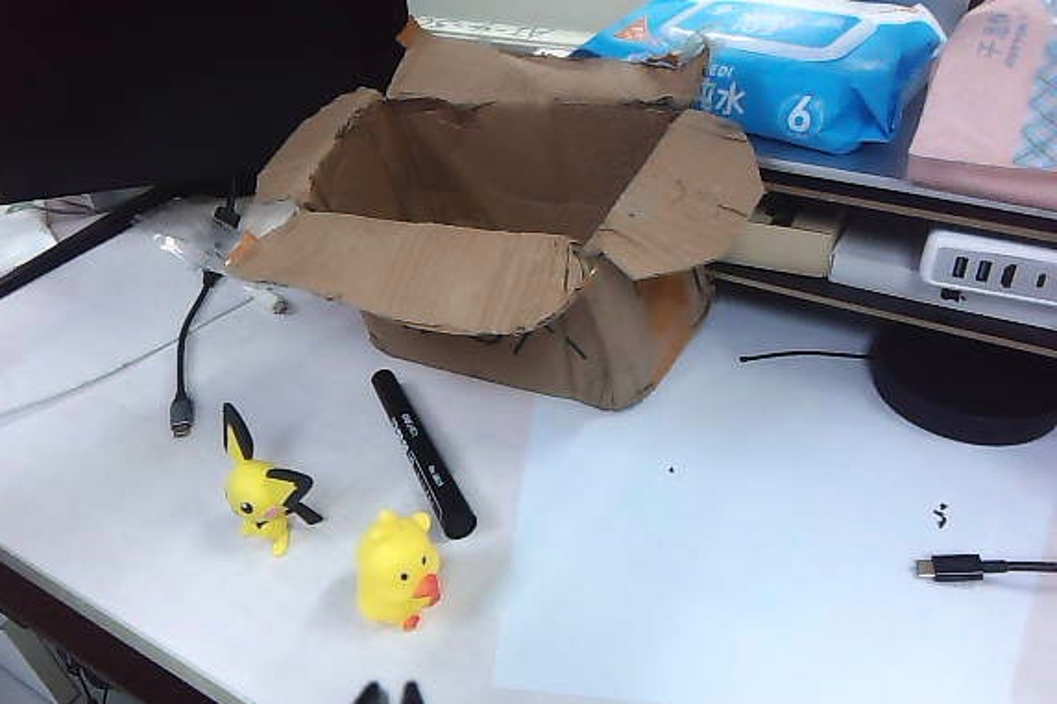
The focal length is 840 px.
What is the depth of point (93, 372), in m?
0.58
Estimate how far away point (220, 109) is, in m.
0.65
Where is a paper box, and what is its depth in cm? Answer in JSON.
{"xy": [516, 213], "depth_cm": 53.6}
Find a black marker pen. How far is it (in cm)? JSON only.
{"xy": [448, 499], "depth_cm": 43.3}
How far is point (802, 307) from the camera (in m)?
0.56
